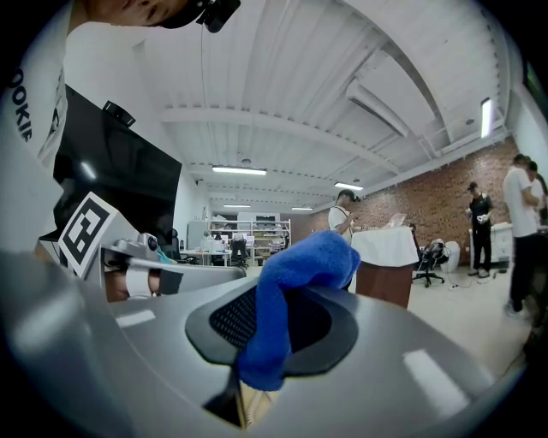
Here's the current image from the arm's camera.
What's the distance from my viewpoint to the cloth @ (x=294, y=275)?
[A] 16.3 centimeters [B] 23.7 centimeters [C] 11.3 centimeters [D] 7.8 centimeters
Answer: D
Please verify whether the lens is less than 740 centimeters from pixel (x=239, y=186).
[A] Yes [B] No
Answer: A
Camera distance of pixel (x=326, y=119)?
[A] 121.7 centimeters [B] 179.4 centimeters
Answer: B
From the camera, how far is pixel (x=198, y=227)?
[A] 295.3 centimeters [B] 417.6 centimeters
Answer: A
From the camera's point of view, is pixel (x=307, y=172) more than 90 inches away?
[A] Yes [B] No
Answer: A
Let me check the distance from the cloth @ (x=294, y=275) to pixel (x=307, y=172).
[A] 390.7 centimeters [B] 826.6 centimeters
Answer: A
